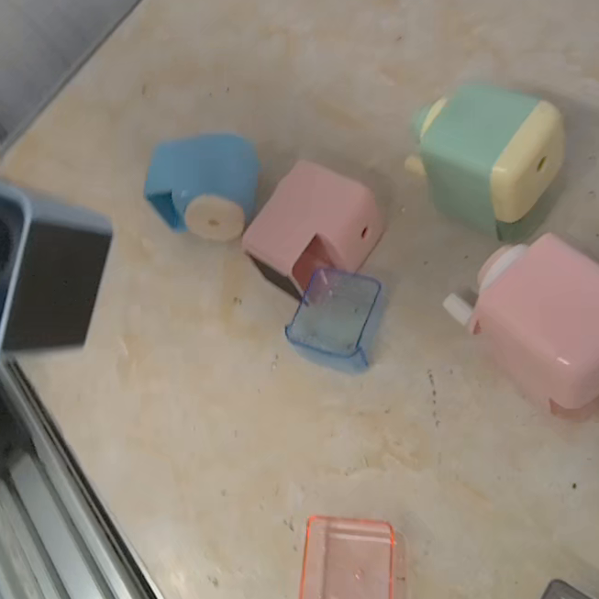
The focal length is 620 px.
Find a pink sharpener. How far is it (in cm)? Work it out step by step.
Pixel: (315, 218)
Endpoints: (278, 284), (352, 178)
Size in the image = √((352 - 278)² + (284 - 178)²) = 129 px
Physical size ≈ 8.3 cm
Depth = focal length · physical size / size in the image = 620 · 8.3 / 129 = 39.9 cm
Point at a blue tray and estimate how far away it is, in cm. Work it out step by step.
Pixel: (333, 308)
Endpoints: (322, 365), (348, 271)
Size in the image = √((348 - 322)² + (365 - 271)²) = 98 px
Physical size ≈ 6.6 cm
Depth = focal length · physical size / size in the image = 620 · 6.6 / 98 = 41.8 cm
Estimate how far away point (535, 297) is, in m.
0.310
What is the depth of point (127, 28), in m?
0.688
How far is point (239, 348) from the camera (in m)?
0.463
